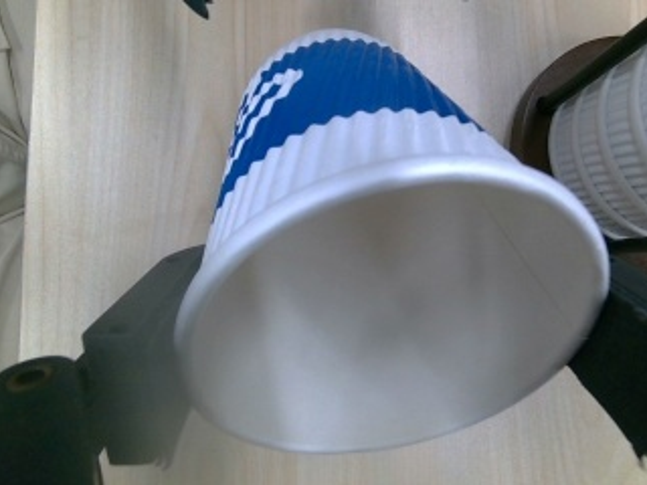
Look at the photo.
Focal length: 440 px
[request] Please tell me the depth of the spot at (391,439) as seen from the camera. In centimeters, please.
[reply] 9.0
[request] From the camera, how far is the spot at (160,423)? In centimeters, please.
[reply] 6.9
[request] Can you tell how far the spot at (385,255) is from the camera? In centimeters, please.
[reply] 9.3
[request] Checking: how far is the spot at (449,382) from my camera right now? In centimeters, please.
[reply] 9.2
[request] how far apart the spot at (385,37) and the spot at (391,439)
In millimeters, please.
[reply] 165
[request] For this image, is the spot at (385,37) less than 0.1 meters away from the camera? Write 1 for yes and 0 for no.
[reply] 0
